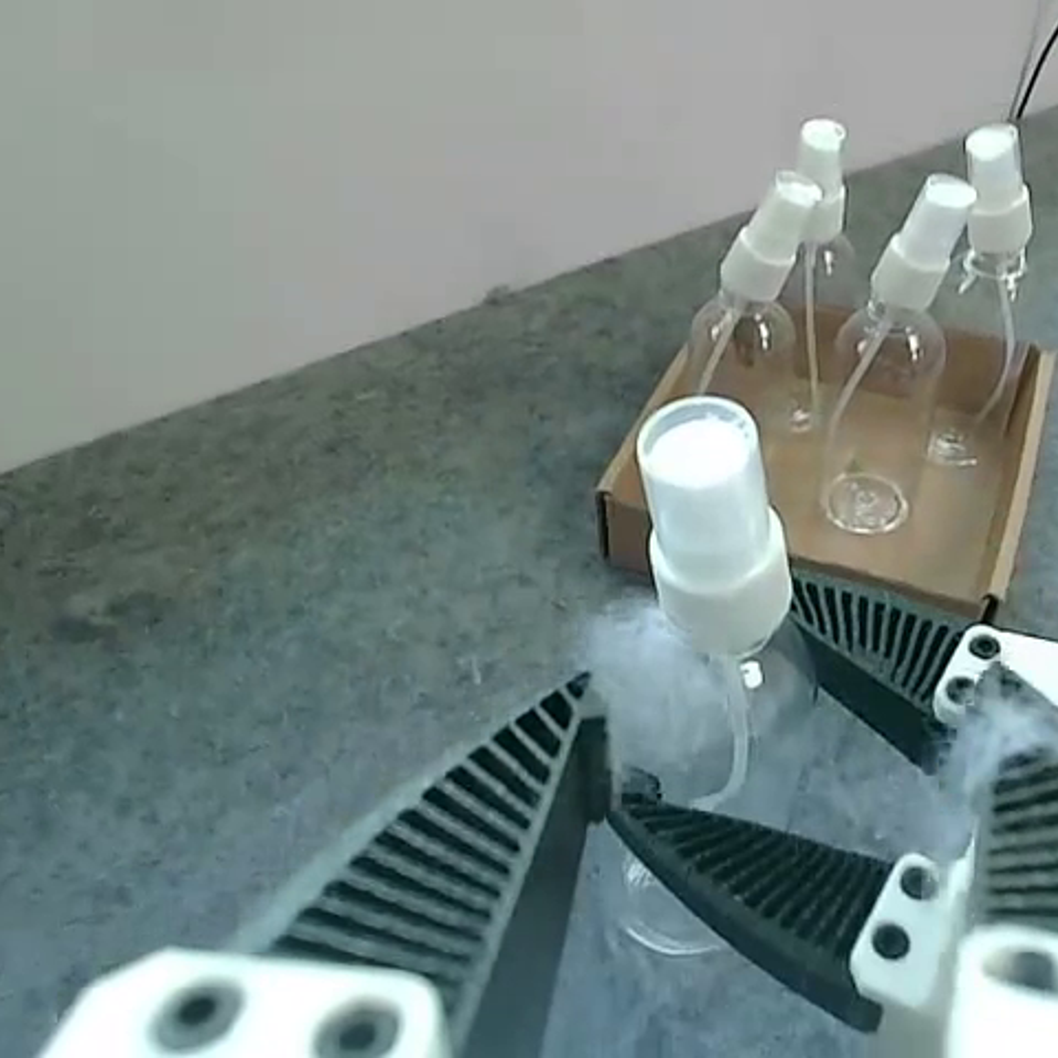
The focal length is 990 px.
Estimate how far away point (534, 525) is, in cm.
43.9
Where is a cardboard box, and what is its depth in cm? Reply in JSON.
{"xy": [957, 545], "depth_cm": 41.9}
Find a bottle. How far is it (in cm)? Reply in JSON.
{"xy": [860, 452], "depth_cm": 46.2}
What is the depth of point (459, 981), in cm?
8.3
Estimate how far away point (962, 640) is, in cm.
18.5
